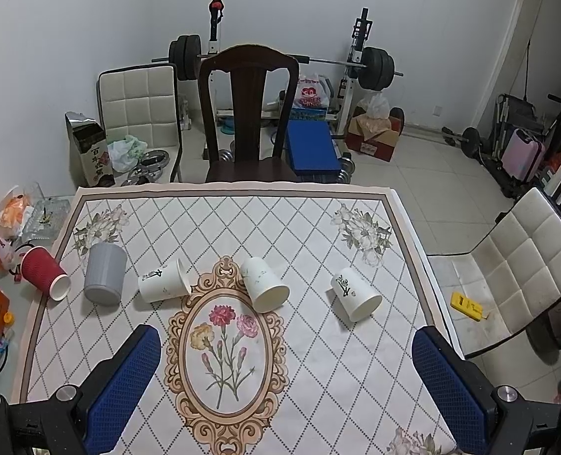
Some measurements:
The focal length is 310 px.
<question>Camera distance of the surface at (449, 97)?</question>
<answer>2.39 meters</answer>
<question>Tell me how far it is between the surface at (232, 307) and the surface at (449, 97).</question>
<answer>2.84 meters</answer>
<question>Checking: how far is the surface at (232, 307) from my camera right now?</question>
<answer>0.56 meters</answer>
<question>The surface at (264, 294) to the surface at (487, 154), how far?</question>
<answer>2.98 meters</answer>
